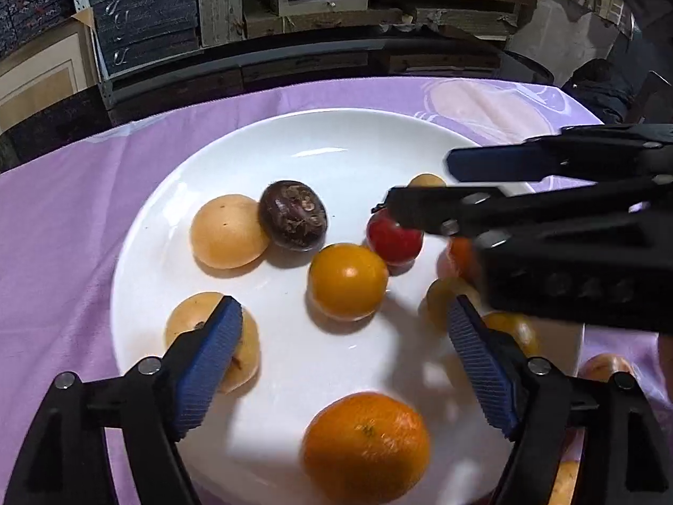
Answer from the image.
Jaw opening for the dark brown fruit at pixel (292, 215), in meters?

0.037 meters, roughly.

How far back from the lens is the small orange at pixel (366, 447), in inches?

3.4 inches, roughly.

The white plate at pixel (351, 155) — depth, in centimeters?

Approximately 24.0 centimeters.

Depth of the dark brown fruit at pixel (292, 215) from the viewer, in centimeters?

That's 16.6 centimeters.

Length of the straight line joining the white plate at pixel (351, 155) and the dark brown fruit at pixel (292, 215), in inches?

I get 3.6 inches.

